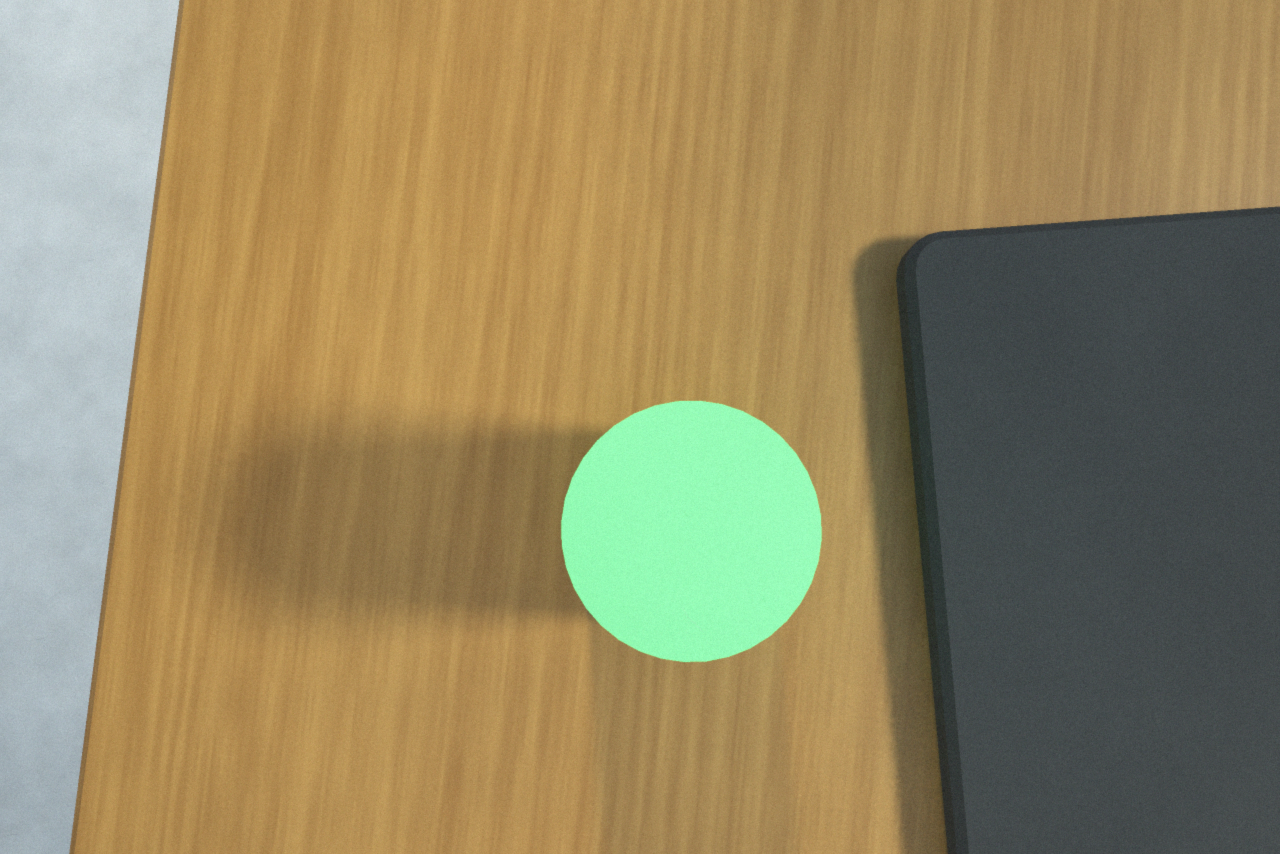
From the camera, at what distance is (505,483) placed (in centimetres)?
26.1

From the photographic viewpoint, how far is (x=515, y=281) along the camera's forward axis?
26.4 centimetres

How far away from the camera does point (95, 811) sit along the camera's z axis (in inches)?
10.07

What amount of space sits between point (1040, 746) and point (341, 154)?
0.640 ft

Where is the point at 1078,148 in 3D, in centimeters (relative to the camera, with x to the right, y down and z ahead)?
(9.7, -6.2, 26.6)

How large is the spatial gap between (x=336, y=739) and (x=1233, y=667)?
188 mm

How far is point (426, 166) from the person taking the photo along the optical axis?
10.45 inches

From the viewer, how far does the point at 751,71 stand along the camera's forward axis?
26.7 centimetres

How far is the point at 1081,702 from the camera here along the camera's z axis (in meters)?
0.246

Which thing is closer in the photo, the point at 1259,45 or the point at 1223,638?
the point at 1223,638

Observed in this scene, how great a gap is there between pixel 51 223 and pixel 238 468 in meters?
0.825

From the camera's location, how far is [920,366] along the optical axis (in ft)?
0.824

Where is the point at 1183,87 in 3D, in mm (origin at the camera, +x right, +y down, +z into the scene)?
(121, -75, 267)

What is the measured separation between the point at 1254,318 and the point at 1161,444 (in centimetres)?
3.3

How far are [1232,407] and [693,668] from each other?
12.5 centimetres

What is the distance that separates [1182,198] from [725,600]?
15.4cm

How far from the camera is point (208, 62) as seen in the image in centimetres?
26.7

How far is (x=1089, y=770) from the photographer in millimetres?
245

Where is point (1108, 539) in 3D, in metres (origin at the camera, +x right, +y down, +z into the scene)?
(0.097, 0.023, 0.248)
